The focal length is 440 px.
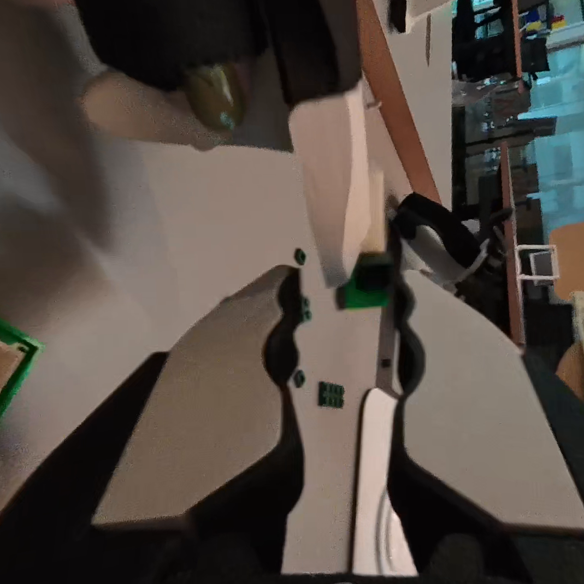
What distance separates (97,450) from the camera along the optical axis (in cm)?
7.6

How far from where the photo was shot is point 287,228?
0.899ft

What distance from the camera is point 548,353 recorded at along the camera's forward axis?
7.941 feet

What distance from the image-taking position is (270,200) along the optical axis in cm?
26.0

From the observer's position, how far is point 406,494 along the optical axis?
0.227 feet

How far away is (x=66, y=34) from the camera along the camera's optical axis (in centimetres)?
16.0

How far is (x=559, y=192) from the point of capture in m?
4.177

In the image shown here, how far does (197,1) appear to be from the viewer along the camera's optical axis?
0.253 ft

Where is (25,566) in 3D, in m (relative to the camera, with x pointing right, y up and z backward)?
(-0.033, -0.036, -0.061)

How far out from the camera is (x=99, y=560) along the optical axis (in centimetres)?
6.0
